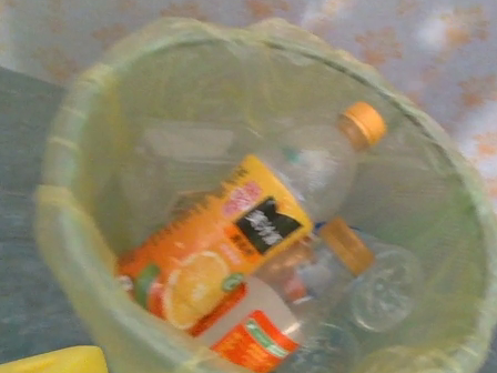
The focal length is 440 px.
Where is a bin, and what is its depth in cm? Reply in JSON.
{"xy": [229, 86], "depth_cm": 32.7}
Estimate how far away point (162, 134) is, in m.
0.30
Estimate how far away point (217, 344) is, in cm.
26.3
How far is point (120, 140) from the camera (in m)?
0.28
